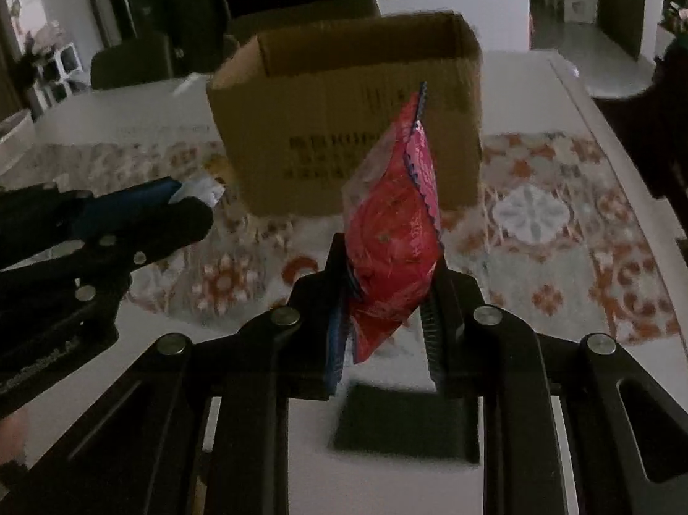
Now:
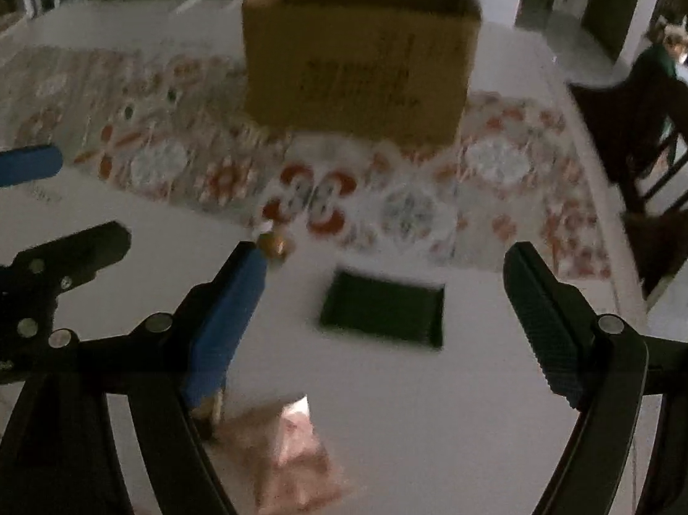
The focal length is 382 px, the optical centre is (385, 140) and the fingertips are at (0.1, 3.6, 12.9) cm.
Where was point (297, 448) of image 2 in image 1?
out of view
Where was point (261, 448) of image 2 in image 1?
out of view
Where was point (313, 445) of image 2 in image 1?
out of view
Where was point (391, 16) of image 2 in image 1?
[375, 72]
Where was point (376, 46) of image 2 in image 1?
[364, 109]
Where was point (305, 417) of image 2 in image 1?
out of view
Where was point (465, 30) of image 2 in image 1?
[463, 71]
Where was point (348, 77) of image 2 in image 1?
[338, 150]
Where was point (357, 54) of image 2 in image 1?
[343, 122]
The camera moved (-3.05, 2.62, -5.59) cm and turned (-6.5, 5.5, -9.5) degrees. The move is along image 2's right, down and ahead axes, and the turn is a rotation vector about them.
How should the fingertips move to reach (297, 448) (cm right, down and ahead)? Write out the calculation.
Match in image 1: out of view, so can't triangulate
Depth ≈ 15.7 cm
Right of the camera ≈ -4.9 cm
Down from the camera ≈ 17.2 cm
Offset = (right, down, depth) − fingertips = (-4.9, 17.2, 15.7) − (0.1, 3.6, 12.9) = (-5.0, 13.6, 2.8) cm
Between the fingers? no
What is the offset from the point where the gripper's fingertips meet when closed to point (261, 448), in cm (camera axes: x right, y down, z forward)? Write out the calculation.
Match in image 1: out of view, so can't triangulate
Depth ≈ 14.8 cm
Right of the camera ≈ -6.7 cm
Down from the camera ≈ 16.7 cm
Offset = (right, down, depth) − fingertips = (-6.7, 16.7, 14.8) − (0.1, 3.6, 12.9) = (-6.8, 13.1, 1.9) cm
Between the fingers? no
